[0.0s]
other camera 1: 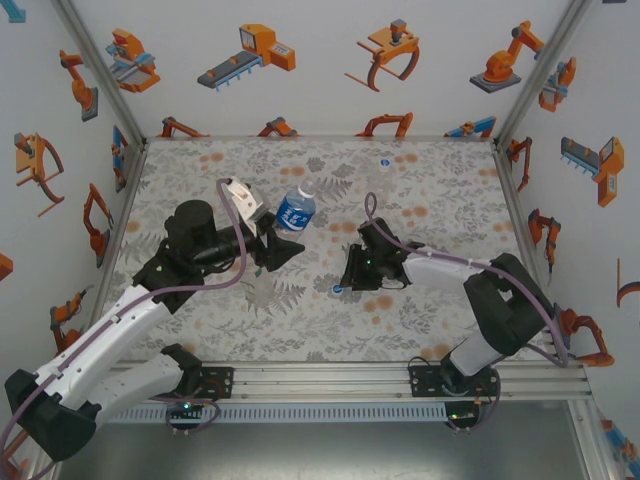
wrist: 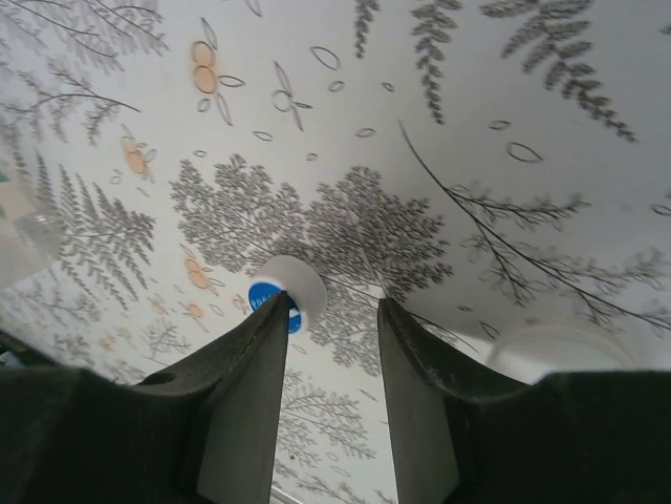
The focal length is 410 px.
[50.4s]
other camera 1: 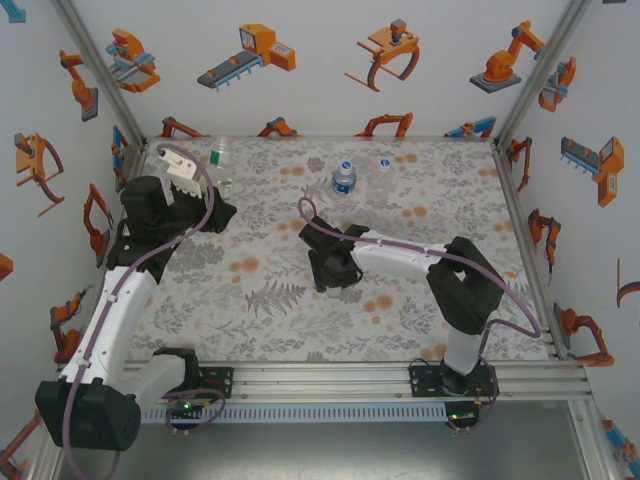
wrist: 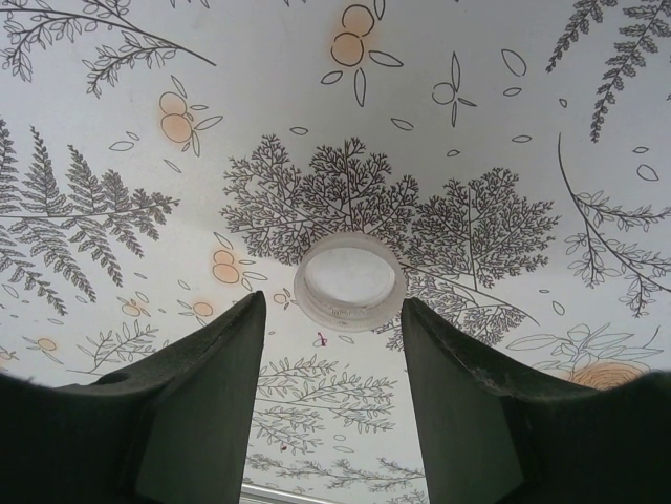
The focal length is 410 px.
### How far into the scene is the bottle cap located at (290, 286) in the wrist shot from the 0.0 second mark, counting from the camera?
155 mm

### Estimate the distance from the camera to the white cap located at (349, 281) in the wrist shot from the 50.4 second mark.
165 mm

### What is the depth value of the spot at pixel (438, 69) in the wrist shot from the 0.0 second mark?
104 mm

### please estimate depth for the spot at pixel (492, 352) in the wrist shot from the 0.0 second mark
137 mm

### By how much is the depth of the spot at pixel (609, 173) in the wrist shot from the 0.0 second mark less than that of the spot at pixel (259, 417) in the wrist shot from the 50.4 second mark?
124 mm

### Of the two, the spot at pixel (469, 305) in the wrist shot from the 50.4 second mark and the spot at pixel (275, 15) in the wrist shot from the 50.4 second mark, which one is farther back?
the spot at pixel (469, 305) in the wrist shot from the 50.4 second mark

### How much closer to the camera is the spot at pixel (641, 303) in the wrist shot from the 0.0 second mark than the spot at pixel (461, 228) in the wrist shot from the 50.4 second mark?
42 mm

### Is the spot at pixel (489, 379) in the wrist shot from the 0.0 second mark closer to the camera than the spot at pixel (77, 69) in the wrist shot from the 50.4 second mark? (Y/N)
Y

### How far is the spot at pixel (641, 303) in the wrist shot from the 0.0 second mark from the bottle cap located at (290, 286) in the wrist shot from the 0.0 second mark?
108 mm

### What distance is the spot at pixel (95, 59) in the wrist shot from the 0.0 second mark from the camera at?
160 mm

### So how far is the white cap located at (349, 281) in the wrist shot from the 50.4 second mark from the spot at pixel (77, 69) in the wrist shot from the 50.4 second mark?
117 mm

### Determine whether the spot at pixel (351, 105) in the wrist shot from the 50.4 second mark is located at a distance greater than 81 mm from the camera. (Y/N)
Y

